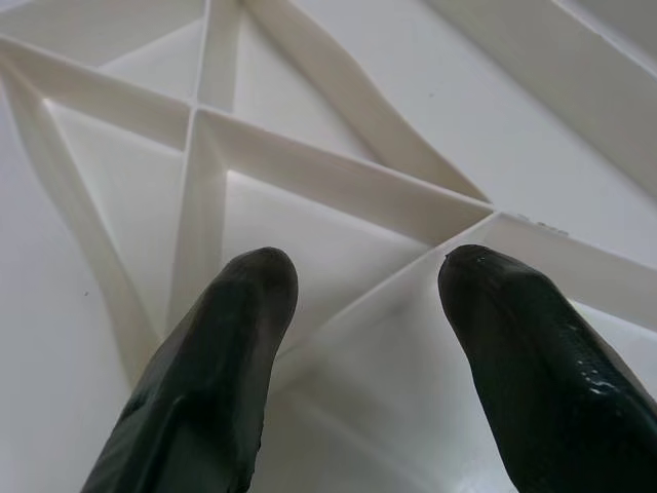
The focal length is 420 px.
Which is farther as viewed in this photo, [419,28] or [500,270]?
[419,28]

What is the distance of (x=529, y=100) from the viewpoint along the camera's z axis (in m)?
0.162

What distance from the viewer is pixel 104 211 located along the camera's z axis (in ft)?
0.469

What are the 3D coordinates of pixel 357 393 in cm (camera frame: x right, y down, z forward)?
(0.8, 4.0, 11.7)

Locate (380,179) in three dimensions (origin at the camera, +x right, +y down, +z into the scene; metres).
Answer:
(0.017, -0.021, 0.132)

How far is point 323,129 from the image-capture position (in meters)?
0.155

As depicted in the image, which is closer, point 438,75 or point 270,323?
point 270,323

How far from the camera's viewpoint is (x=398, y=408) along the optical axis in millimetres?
114

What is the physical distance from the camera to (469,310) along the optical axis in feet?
0.278

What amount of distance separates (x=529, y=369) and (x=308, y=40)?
0.490 feet

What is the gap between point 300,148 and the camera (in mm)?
135

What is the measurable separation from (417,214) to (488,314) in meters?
0.059

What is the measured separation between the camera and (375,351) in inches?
4.78

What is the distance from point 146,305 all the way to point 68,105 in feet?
0.274

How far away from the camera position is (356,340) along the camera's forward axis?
0.404 feet

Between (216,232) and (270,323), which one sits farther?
(216,232)

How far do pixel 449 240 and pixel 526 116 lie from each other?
0.073 meters

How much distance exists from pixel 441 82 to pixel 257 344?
0.135 m

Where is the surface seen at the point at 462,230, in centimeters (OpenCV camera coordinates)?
(4.1, -0.5, 12.7)

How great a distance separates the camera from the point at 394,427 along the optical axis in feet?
0.370

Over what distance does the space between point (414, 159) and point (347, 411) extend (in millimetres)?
86
